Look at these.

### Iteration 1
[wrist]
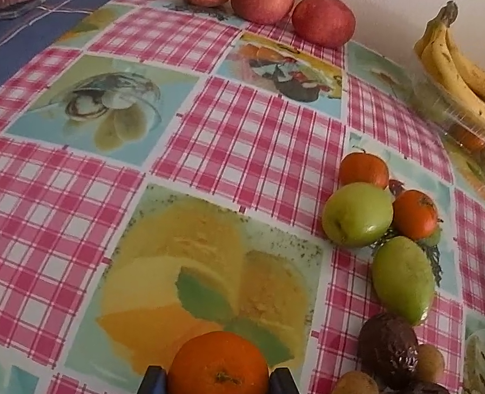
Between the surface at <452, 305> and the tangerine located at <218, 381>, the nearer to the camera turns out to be the tangerine located at <218, 381>.
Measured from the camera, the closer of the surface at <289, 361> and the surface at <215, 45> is the surface at <289, 361>.

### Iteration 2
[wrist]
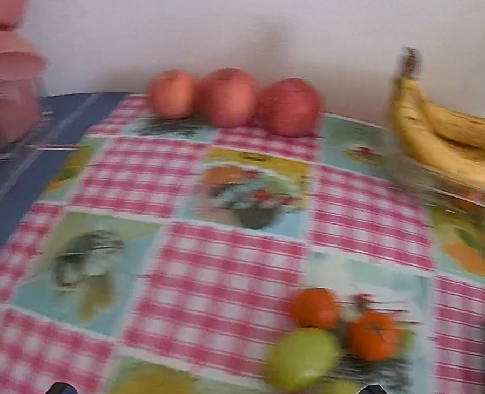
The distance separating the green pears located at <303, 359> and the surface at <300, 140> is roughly 11 inches.
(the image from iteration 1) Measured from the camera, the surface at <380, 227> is 7 inches away.
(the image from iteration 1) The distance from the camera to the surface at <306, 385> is 6 inches.
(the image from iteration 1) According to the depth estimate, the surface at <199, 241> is 7 inches from the camera.
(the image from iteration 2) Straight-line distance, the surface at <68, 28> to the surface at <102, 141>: 10 inches.
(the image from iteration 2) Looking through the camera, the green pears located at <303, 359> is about 7 inches away.
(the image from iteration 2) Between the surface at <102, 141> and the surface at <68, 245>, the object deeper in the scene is the surface at <102, 141>.
